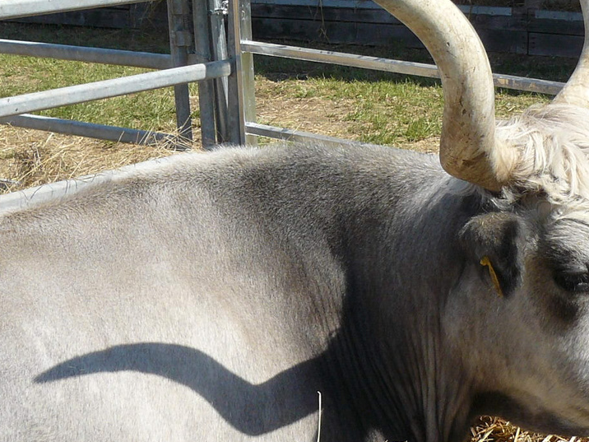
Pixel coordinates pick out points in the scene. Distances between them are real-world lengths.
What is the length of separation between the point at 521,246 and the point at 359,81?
669 cm

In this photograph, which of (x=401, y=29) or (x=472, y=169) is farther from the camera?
(x=401, y=29)

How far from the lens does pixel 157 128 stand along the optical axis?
311 inches

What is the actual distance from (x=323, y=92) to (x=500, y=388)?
6.16 metres

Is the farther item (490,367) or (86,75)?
(86,75)

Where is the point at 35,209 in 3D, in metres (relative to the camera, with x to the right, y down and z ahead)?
(-0.74, -0.03, 3.40)

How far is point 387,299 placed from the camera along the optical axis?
11.1ft

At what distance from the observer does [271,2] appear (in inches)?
477

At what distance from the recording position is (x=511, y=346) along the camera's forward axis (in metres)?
3.11

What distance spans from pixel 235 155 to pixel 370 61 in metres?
1.39

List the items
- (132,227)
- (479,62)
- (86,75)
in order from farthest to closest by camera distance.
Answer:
(86,75)
(132,227)
(479,62)

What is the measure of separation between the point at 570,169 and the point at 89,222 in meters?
1.33

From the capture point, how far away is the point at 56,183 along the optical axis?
14.6 ft

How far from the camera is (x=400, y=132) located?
25.3ft

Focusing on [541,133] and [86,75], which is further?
[86,75]

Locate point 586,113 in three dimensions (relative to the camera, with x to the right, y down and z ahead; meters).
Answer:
(0.82, -0.30, 3.31)

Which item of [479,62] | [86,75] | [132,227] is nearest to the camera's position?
[479,62]

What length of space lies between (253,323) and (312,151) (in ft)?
2.11

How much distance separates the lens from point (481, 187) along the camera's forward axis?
307cm

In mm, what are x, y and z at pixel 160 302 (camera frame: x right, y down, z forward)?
(-357, 217, 3182)

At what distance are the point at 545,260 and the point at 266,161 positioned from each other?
39.3 inches

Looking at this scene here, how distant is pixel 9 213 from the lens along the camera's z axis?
3394 mm

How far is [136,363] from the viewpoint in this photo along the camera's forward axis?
3.04 m
